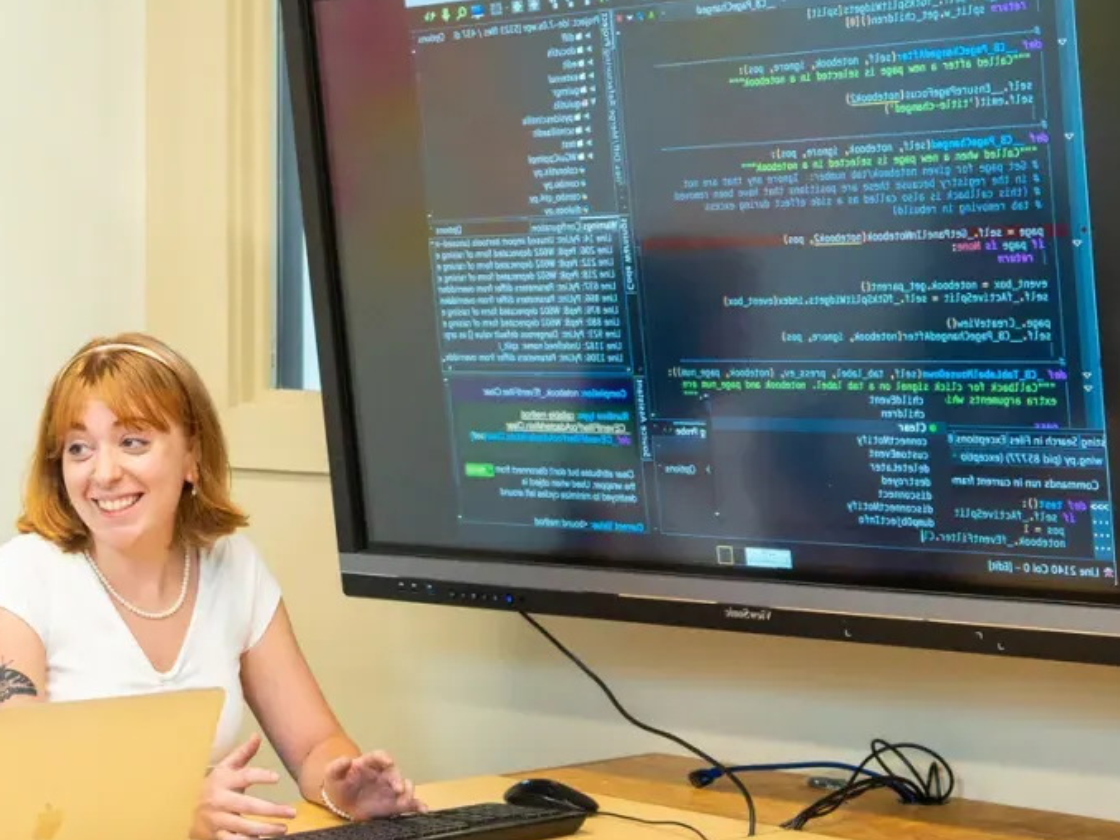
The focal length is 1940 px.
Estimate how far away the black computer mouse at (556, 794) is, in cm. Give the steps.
Edges: (504, 793), (598, 805)
Actual span ≈ 10.5 cm
Apparent span = sqrt((598 - 504)^2 + (805 - 793)^2) = 95 px
Depth = focal length * actual span / apparent span = 1940 * 10.5 / 95 = 214.4 cm
